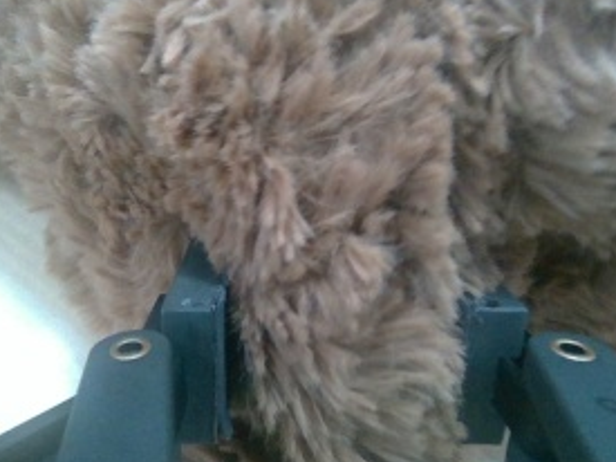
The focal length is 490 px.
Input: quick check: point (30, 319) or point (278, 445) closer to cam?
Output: Point (278, 445)
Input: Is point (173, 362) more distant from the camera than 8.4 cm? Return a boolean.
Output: False
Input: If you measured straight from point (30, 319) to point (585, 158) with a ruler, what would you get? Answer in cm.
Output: Approximately 14.5 cm
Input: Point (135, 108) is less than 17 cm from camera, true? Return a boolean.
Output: True
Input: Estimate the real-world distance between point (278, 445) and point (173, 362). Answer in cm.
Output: Approximately 2.6 cm
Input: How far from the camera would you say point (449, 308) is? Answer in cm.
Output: Approximately 7.5 cm
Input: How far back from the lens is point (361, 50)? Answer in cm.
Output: Approximately 7.3 cm
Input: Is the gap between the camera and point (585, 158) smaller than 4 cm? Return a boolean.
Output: False
